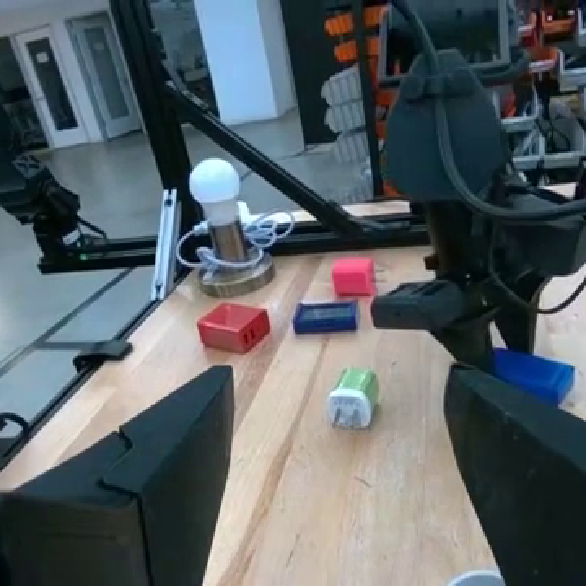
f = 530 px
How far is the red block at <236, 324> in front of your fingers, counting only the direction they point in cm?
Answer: Roughly 36.4 cm ahead of the tips.
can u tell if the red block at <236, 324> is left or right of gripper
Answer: Hmm, left.
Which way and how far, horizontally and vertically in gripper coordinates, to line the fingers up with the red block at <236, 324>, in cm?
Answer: Move the gripper 5.9 cm to the left and 14.5 cm down.
